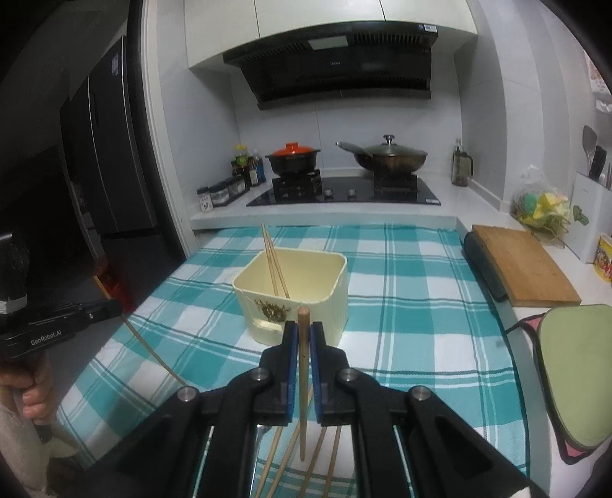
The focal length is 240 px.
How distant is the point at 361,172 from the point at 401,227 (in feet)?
1.95

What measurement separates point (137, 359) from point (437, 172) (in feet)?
4.68

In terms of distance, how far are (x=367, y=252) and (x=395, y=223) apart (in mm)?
177

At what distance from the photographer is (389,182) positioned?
0.86m

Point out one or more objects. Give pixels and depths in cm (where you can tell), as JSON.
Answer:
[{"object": "green mat", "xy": [577, 367]}, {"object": "wooden cutting board", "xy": [523, 269]}, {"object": "holder", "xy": [328, 303], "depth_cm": 30.1}]

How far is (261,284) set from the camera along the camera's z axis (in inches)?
16.17

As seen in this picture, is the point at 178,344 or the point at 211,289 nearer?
the point at 178,344

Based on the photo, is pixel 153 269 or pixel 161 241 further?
pixel 153 269

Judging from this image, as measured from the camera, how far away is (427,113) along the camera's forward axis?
875mm

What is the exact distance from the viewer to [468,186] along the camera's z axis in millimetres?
882

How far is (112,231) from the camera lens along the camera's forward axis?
43.30 inches

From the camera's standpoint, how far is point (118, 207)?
0.95m

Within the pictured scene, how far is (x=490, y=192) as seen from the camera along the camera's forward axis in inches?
26.77

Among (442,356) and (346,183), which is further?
(346,183)

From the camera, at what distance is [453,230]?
63.0 cm

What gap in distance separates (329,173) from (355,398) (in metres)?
1.25

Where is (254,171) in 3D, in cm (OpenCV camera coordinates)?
(-26.1, -51.4, 120.3)

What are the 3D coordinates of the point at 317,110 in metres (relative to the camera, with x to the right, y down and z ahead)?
(0.080, -0.811, 1.038)
